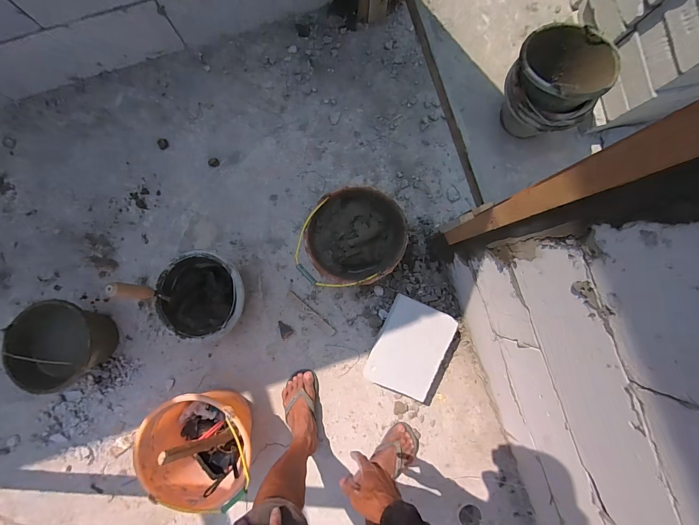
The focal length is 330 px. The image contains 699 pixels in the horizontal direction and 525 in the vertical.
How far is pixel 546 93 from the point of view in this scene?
2.716 feet

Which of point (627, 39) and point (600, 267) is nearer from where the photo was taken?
point (600, 267)

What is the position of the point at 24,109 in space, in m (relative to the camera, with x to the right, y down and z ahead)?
(-1.035, -0.485, 1.036)

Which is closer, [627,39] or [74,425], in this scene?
[627,39]

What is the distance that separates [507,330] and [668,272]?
1.477 feet

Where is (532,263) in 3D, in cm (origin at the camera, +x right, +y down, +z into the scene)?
(33.6, 0.2, 59.9)

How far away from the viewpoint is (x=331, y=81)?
1088 millimetres

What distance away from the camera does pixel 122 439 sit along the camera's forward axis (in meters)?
1.01

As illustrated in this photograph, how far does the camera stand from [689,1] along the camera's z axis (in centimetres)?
72.2

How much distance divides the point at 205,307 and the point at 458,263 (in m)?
0.76

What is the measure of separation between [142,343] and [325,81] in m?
1.05

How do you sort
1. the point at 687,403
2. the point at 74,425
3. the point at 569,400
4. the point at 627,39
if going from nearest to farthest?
the point at 687,403 < the point at 569,400 < the point at 627,39 < the point at 74,425

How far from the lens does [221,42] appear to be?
1.07 metres

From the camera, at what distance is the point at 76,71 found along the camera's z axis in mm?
1027

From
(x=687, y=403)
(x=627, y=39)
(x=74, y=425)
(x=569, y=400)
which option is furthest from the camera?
(x=74, y=425)

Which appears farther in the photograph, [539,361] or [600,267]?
[539,361]

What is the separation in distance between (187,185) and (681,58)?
1.36 metres

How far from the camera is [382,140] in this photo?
1.10 meters

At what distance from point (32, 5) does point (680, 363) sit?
1469 mm

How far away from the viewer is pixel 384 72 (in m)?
1.08

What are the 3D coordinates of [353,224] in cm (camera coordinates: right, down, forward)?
(1.2, -11.0, 93.5)

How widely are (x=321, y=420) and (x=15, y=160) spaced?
50.72 inches

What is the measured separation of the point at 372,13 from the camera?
104.7cm
